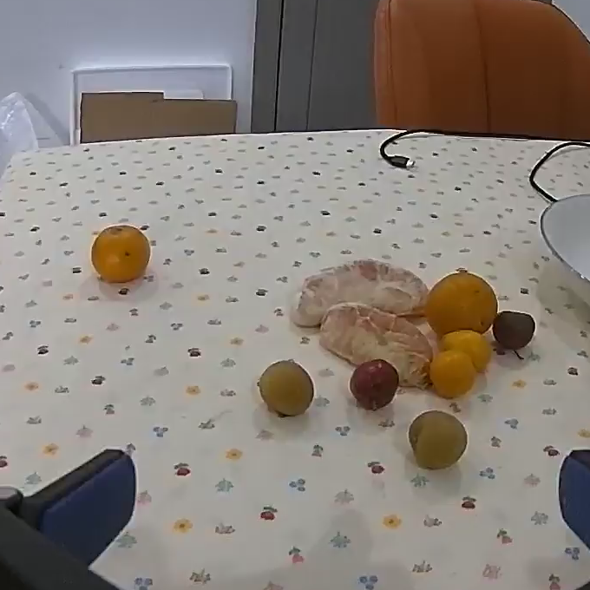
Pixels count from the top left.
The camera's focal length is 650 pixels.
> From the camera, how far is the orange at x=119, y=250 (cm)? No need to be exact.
Around 39 cm.
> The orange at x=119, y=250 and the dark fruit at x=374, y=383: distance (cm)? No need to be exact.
~19 cm
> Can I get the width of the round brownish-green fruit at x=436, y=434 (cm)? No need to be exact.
It measures about 3 cm.
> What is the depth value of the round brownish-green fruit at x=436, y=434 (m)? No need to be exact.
Roughly 0.29 m from the viewpoint.
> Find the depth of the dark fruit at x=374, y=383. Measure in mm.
Its depth is about 321 mm.
